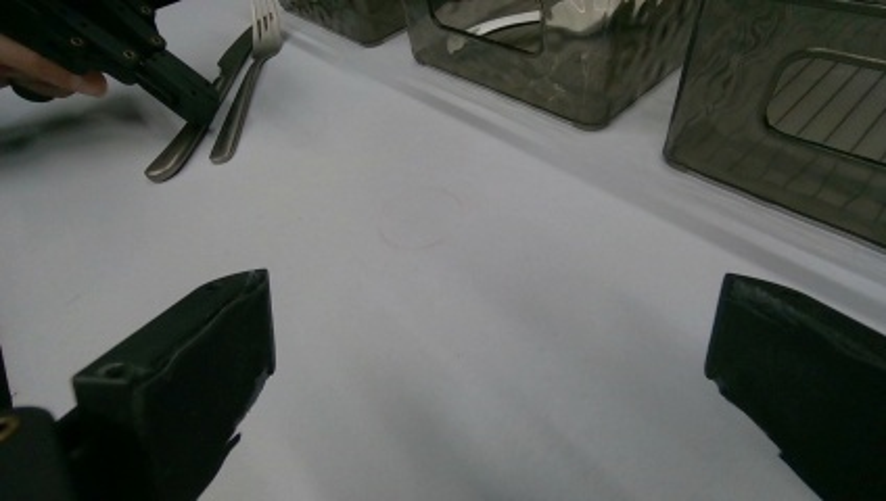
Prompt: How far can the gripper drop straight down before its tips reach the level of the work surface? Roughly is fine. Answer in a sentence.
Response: The tool tip's height over the work surface is 6cm.

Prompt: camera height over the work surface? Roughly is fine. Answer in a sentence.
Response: The lens's height over the work surface is 15cm.

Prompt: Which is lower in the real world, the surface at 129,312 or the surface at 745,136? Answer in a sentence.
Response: The one that's lower is the surface at 129,312.

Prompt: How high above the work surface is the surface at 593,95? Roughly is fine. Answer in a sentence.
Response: The surface at 593,95 is 2cm above the work surface.

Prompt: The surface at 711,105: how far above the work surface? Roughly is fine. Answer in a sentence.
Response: Relative to the work surface, the height of the surface at 711,105 is 3cm.

